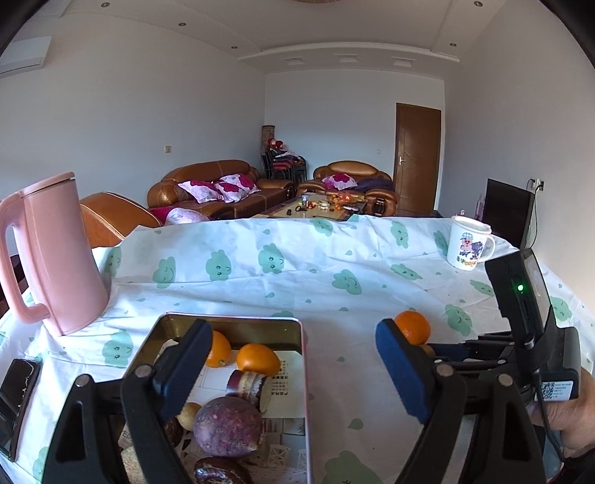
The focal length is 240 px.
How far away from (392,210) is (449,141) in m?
1.85

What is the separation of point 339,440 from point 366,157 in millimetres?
4481

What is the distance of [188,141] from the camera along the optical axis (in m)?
2.73

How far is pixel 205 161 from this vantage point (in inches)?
122.13

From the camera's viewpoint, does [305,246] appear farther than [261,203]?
No

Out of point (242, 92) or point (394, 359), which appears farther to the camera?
point (242, 92)

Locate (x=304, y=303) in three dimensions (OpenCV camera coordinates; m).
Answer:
(0.010, 0.083, 0.316)

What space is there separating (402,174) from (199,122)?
11.474 feet

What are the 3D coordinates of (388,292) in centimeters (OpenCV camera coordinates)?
(14.0, 7.6, 34.0)

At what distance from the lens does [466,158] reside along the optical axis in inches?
105.58

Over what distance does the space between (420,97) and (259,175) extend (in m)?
3.38

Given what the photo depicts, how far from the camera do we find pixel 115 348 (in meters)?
0.20

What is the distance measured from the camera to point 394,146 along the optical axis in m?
3.86

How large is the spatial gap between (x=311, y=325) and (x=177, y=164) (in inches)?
119.13

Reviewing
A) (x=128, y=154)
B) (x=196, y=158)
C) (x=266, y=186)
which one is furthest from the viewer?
(x=266, y=186)

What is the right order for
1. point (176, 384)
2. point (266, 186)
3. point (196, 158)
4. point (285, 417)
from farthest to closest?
point (266, 186)
point (196, 158)
point (285, 417)
point (176, 384)

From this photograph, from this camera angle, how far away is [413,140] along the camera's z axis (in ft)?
12.17

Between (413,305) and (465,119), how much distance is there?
3755 mm

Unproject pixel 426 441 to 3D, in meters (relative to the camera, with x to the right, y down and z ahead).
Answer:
(0.036, 0.053, 0.040)

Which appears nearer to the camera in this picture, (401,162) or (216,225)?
(216,225)

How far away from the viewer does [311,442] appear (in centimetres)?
13.6

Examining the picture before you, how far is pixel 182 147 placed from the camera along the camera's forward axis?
104.69 inches

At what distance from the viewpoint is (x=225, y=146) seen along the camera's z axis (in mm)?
3475
